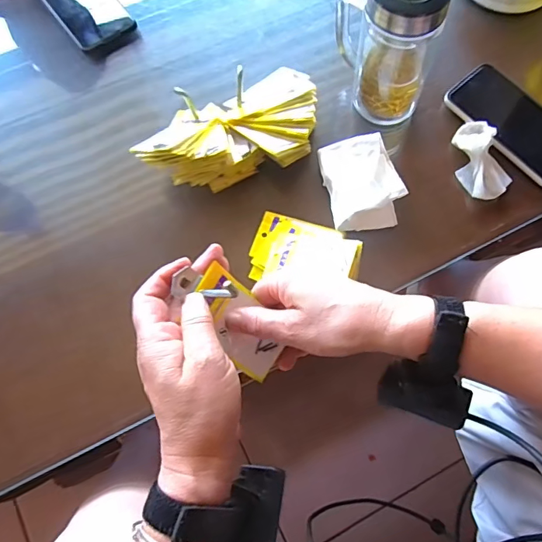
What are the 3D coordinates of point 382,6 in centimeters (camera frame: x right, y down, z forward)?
(9.9, -23.4, 39.6)

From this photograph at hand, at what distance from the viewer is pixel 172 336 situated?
31.6cm

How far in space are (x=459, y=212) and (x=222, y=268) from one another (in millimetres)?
289

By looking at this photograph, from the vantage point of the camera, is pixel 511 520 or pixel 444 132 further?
pixel 444 132

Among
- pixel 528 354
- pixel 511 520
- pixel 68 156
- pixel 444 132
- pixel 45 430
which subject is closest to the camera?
pixel 528 354

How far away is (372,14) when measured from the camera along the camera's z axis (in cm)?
40.9

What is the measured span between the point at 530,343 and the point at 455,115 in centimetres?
33.9

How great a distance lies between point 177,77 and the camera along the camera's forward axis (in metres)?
0.622

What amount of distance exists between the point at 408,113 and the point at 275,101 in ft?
0.517

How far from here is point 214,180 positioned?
0.507 meters

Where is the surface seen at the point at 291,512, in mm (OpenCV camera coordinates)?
(45, 492, 911)

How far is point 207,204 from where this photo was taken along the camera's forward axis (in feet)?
1.762

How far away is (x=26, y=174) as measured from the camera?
1.967 ft

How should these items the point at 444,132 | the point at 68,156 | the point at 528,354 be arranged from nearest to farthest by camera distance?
1. the point at 528,354
2. the point at 444,132
3. the point at 68,156

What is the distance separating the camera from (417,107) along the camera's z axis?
54.1 cm

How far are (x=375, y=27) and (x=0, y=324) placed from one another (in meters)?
0.472

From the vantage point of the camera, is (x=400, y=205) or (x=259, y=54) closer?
(x=400, y=205)

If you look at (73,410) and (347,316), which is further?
(73,410)

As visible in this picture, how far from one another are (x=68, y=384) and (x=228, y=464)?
10.29 inches

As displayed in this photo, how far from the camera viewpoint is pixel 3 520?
1.004 meters

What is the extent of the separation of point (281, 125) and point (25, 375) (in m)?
0.369

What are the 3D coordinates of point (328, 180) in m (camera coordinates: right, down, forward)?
(0.065, -0.099, 0.495)

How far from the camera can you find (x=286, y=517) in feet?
2.972
